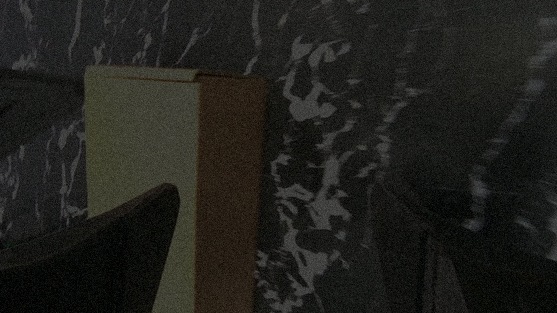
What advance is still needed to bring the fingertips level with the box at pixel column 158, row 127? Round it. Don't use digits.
Four centimetres
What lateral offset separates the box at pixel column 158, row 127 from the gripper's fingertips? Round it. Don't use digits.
Six centimetres to the left
